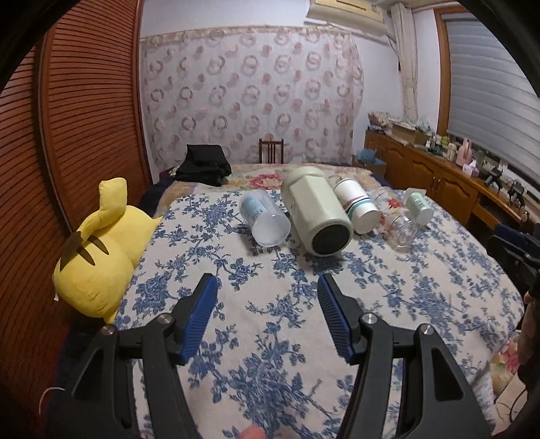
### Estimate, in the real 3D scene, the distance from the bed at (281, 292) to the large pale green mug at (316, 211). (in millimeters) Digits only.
109

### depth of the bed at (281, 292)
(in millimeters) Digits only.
232

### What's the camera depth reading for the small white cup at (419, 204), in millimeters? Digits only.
337

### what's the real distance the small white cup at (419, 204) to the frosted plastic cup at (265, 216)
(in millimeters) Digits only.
313

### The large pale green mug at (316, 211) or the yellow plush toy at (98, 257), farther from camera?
yellow plush toy

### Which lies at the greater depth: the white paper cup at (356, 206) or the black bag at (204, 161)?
black bag

